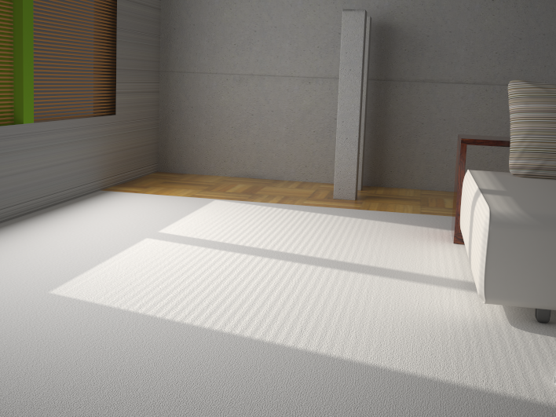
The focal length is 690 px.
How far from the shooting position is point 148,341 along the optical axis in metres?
2.82

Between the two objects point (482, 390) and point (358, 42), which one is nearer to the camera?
point (482, 390)

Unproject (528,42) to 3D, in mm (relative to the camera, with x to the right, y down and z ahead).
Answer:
(2425, -1605, 6599)

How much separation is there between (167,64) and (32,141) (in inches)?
101

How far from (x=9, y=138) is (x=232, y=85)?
292 cm

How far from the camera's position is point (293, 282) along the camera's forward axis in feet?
12.1

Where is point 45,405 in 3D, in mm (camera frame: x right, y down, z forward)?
(-735, 622, 2258)

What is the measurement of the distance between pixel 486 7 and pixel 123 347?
530 cm

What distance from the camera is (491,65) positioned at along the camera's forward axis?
670cm

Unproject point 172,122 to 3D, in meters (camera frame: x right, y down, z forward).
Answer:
(-1.14, -0.93, 7.47)

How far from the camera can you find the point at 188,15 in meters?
7.23

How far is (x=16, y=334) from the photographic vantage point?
2.84 metres

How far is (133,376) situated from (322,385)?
67 centimetres

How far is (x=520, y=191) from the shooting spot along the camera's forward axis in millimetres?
3664

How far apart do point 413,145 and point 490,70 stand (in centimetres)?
105

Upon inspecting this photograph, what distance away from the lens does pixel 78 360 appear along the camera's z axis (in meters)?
2.61

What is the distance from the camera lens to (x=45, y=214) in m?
5.14

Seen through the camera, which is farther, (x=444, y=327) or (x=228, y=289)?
(x=228, y=289)

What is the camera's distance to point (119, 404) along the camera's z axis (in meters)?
2.29

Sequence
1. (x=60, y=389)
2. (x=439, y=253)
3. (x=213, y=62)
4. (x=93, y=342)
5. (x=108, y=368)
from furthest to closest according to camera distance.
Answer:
1. (x=213, y=62)
2. (x=439, y=253)
3. (x=93, y=342)
4. (x=108, y=368)
5. (x=60, y=389)

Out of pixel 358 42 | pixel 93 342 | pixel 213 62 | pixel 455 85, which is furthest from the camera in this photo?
pixel 213 62

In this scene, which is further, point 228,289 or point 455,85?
point 455,85

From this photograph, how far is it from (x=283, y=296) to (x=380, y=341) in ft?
2.23
